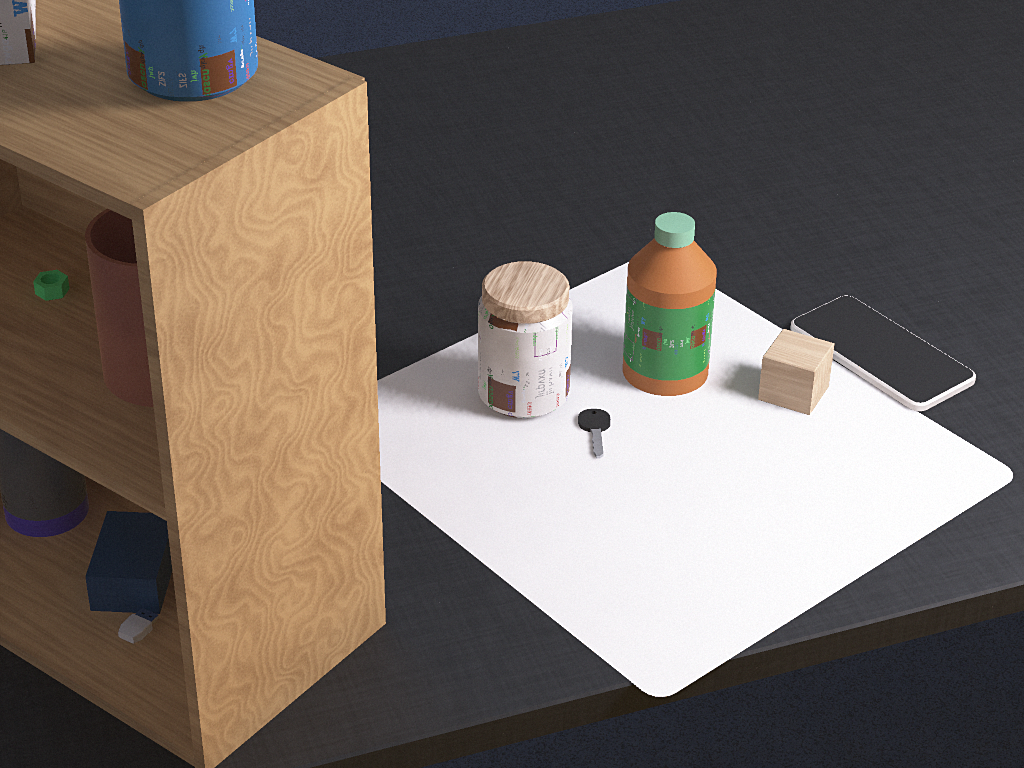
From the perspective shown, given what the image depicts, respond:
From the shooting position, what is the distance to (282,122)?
3.696 feet

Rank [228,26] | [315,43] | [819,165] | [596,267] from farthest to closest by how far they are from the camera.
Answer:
[315,43] → [819,165] → [596,267] → [228,26]

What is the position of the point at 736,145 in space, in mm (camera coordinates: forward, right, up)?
(1936, 209, 222)

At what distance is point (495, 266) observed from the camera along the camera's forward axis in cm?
176.6

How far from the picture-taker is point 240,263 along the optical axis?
1.13 meters

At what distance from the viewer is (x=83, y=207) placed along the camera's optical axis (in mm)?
1394

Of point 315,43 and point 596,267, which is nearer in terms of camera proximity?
point 596,267

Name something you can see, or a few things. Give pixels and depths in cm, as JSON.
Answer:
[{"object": "block", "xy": [796, 371], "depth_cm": 158.4}, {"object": "plug", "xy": [137, 625], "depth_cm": 138.0}]

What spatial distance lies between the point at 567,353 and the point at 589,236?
253 millimetres

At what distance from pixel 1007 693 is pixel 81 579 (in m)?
1.30

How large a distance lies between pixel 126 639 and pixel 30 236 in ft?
0.92

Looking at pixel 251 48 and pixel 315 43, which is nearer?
pixel 251 48

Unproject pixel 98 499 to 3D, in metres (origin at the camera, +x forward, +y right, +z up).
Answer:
(1.497, -0.298, -0.083)

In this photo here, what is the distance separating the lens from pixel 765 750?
2.30 metres

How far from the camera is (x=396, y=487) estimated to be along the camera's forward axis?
152.6 cm

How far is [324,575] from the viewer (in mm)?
1323

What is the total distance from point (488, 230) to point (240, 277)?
0.69 meters

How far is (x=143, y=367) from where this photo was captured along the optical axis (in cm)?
123.7
